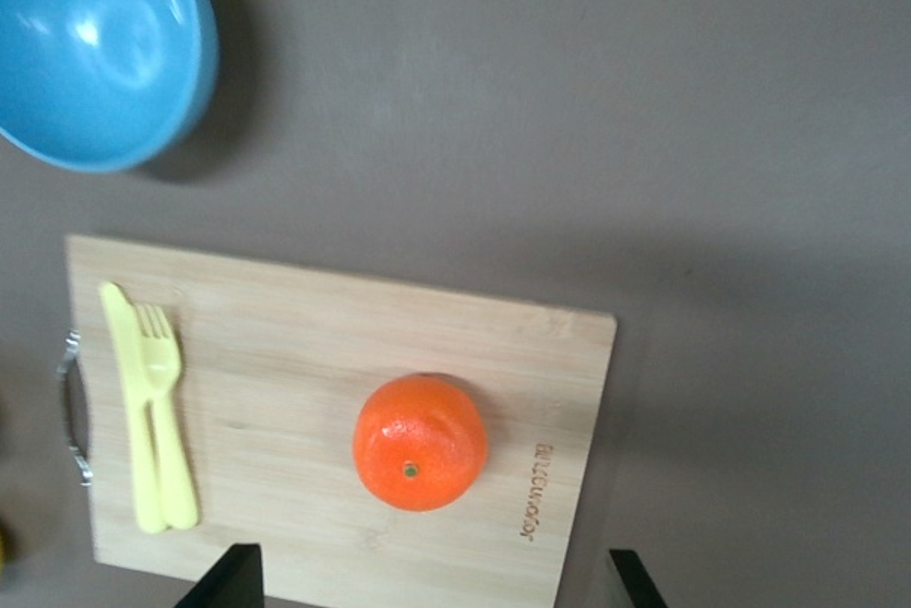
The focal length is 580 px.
If the cutting board at pixel column 288, row 346 were shoved to the right across the picture, would it head toward the middle or the edge? the middle
Using clock directions with 12 straight ahead, is the cutting board at pixel column 288, row 346 nearer 9 o'clock or 3 o'clock for someone behind the camera facing the same way? 9 o'clock
